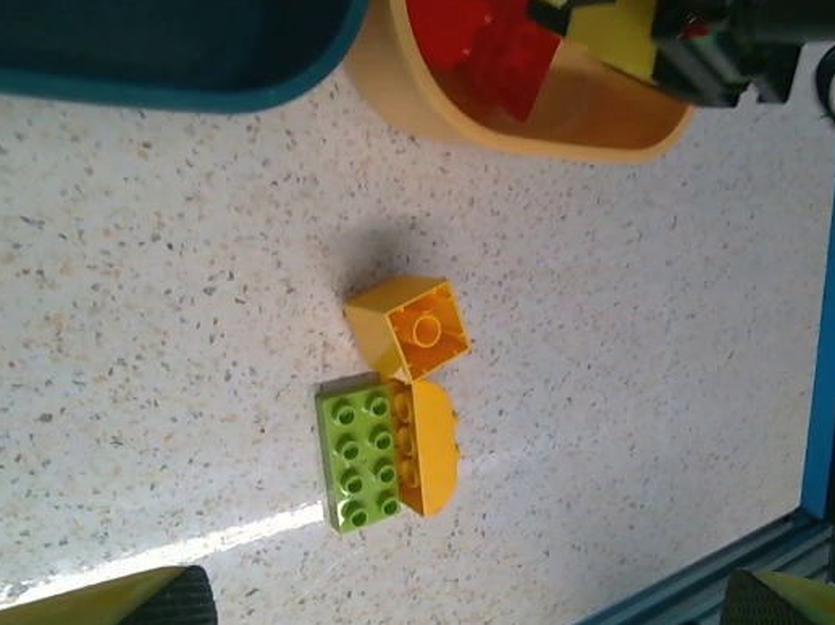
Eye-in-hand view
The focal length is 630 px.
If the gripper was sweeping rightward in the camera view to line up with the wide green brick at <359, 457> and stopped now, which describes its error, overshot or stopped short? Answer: Overshot
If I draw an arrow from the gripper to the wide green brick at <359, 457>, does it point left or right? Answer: Left
